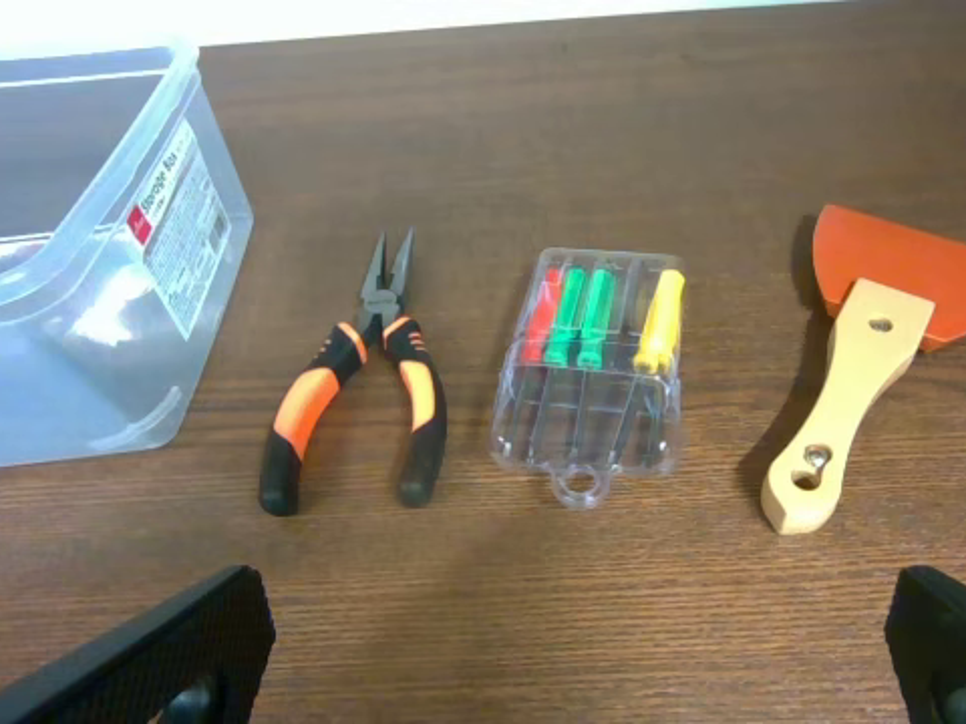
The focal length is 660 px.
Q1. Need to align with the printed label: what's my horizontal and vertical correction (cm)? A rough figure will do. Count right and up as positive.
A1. -17, 1

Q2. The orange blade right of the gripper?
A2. yep

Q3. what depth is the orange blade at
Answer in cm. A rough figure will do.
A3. 31

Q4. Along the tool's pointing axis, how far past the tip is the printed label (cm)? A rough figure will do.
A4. 20

